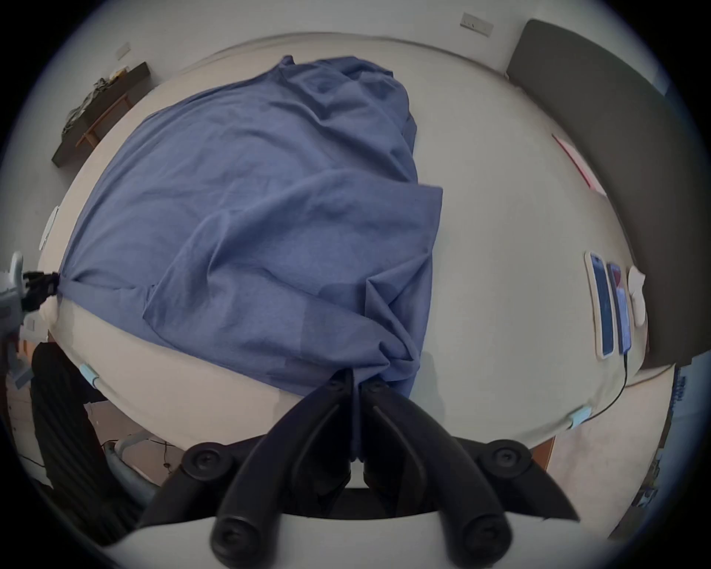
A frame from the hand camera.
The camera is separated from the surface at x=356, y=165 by 0.172 m.
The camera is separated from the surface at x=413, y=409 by 0.073 m.
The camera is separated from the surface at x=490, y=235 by 0.178 m.
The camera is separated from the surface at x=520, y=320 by 0.157 m.
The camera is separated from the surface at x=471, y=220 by 0.181 m.
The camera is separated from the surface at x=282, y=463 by 0.045 m.
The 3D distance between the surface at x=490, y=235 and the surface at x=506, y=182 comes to 0.101 m.
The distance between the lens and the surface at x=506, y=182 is 0.200 m.
